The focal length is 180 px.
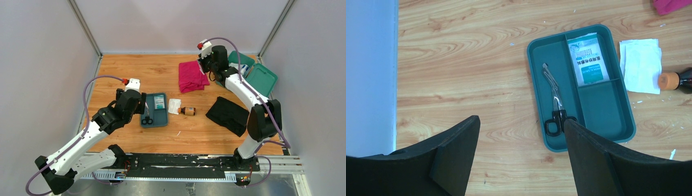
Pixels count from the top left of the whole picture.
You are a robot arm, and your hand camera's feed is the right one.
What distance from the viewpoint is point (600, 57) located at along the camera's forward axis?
1.093 ft

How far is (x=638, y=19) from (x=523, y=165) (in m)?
0.36

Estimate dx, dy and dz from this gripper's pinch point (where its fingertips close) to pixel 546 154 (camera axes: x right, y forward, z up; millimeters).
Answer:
(48, 190, -86)

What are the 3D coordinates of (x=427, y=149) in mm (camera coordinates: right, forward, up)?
(-42, 78, -22)

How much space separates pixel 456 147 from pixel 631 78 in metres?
0.33

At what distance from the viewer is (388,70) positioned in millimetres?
426

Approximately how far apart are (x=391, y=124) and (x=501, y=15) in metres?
0.38

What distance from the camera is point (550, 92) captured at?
1.147ft

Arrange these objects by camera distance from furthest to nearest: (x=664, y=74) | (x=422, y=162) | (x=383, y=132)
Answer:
(x=383, y=132)
(x=664, y=74)
(x=422, y=162)

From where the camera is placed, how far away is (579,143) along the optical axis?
0.11 m

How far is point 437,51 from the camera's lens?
0.41 m

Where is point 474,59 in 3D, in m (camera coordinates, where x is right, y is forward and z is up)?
(-0.105, 0.388, 0.088)

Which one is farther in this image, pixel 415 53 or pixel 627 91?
pixel 415 53

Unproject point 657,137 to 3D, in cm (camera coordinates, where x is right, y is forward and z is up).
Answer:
(24.1, 30.8, -6.7)

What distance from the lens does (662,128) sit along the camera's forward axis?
309mm

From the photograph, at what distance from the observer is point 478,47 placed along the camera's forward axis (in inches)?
15.35

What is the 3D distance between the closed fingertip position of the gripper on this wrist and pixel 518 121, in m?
0.21

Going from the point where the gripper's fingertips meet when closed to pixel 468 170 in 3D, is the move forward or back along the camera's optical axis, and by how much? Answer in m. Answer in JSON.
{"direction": "back", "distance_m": 0.027}

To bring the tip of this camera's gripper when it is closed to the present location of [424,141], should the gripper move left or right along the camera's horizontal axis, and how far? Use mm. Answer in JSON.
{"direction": "left", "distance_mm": 51}

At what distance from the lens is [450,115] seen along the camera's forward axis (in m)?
0.38

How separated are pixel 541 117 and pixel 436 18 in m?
0.34

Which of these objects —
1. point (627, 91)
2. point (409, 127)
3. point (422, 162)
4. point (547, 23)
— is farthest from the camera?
point (409, 127)

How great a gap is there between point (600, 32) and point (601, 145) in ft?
1.01

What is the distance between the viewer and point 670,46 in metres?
0.32

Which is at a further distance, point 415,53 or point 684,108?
point 415,53

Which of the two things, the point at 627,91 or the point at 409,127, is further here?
the point at 409,127

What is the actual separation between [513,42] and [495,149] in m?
0.23
